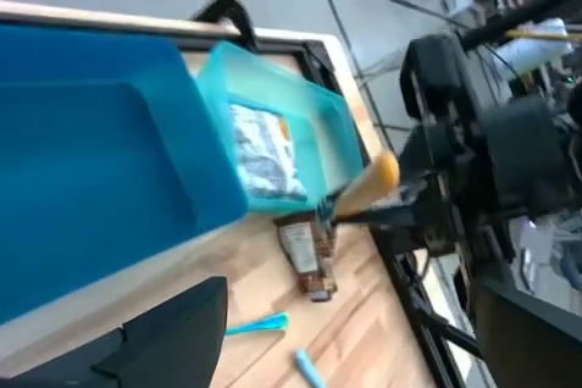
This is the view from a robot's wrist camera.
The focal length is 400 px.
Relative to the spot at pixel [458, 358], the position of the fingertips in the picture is higher.
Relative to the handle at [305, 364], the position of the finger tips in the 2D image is higher.
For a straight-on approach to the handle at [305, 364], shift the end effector 0.023 metres to the left and 0.265 metres down.
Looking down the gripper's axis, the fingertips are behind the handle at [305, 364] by 0.292 metres.
